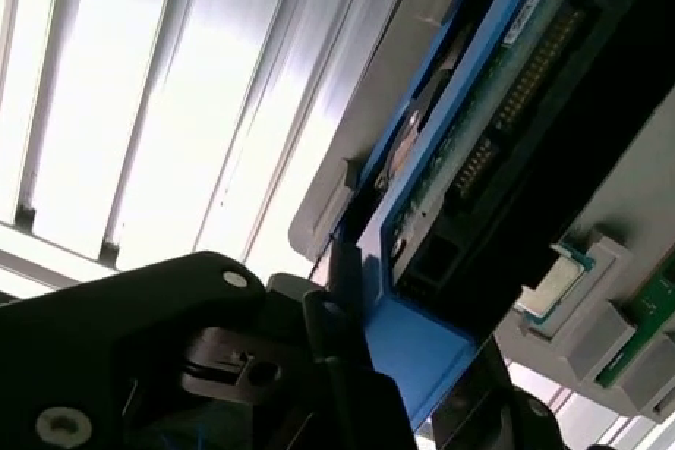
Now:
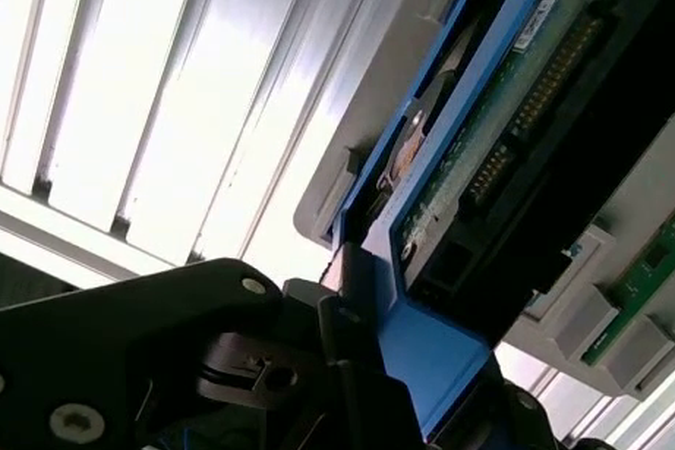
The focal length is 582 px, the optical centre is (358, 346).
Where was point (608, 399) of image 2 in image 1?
[625, 419]
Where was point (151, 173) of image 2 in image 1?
[138, 198]
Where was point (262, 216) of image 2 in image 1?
[256, 238]
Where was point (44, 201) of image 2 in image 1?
[28, 231]
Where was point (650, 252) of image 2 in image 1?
[669, 267]
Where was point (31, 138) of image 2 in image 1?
[11, 165]
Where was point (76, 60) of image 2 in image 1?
[54, 83]
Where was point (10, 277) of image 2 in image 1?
hidden
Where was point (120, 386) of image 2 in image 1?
on the gripper
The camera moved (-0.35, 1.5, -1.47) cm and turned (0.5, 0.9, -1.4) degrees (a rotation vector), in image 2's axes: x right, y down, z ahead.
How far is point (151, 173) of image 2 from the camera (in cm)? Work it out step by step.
In image 1: (138, 198)
Lens distortion: small
With the camera's turn undone = (138, 198) rotated by (-0.5, -0.9, 1.4) degrees = (132, 197)
Parallax in y = 197 - 173 = 24 px
Pixels from centre = 197 - 346 = -149 px
Depth = (focal length * move down - pixels from centre * move ahead) / parallax = (582 * 1.5 - (-149) * (-1.47)) / 24 = (873 - 219.03) / 24 = 653.97 / 24 = 27.2 cm
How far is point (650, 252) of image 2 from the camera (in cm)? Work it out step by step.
In image 1: (669, 267)
Lens distortion: small
With the camera's turn undone = (669, 267) rotated by (-0.5, -0.9, 1.4) degrees = (659, 280)
Parallax in y = 280 - 252 = 28 px
Pixels from centre = 280 - 346 = -66 px
Depth = (focal length * move down - pixels from centre * move ahead) / parallax = (582 * 1.5 - (-66) * (-1.47)) / 28 = (873 - 97.02) / 28 = 775.98 / 28 = 27.7 cm
